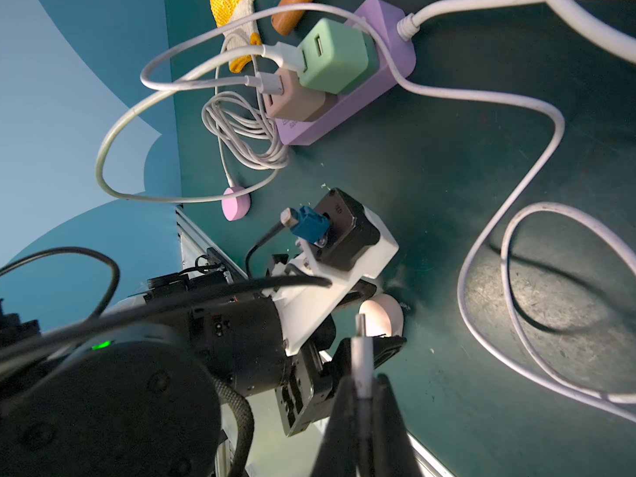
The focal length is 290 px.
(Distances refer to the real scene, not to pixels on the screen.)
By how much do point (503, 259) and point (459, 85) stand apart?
0.386 feet

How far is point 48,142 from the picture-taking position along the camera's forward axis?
612 mm

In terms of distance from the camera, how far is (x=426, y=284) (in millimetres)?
245

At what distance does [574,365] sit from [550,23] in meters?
0.192

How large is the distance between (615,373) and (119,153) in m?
0.819

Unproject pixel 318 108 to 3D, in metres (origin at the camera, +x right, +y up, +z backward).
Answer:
(0.002, 0.102, -0.247)

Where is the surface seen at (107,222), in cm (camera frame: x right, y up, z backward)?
(-45.9, 3.5, -72.6)

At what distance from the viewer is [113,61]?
60.6cm

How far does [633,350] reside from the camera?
14.3cm

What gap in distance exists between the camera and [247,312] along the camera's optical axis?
0.631 feet

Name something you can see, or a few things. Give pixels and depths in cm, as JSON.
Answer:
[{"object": "plug", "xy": [359, 346], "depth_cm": 9.2}]

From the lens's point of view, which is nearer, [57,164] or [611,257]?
[611,257]

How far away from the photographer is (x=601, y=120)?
136 mm

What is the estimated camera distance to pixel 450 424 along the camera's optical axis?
9.98 inches

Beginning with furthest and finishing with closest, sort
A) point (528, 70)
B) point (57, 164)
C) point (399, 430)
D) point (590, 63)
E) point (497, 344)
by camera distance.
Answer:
1. point (57, 164)
2. point (497, 344)
3. point (528, 70)
4. point (590, 63)
5. point (399, 430)

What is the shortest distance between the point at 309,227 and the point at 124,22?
0.657 m

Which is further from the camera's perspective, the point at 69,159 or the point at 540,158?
the point at 69,159

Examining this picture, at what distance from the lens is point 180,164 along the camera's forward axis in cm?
72.1
